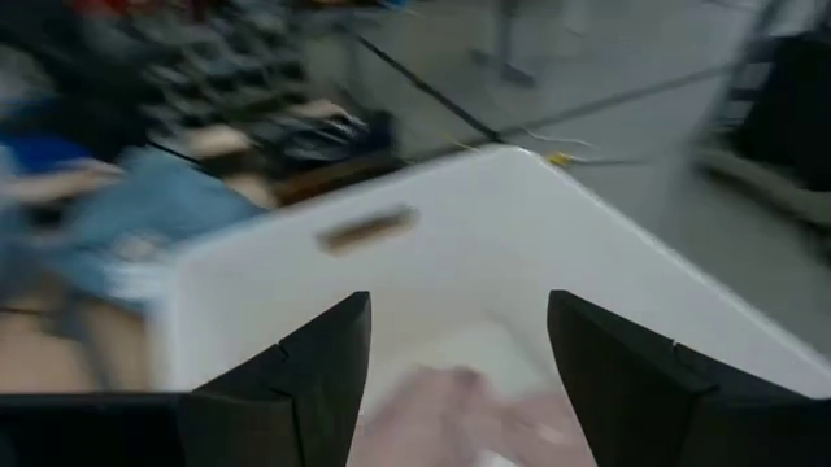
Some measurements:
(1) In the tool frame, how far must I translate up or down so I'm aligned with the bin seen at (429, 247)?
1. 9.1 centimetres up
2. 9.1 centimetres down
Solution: 2. 9.1 centimetres down
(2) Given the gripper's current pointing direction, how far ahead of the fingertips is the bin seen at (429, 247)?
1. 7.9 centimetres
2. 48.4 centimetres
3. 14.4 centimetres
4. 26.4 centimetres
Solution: 4. 26.4 centimetres
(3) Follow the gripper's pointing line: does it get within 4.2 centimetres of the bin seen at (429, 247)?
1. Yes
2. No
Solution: 2. No
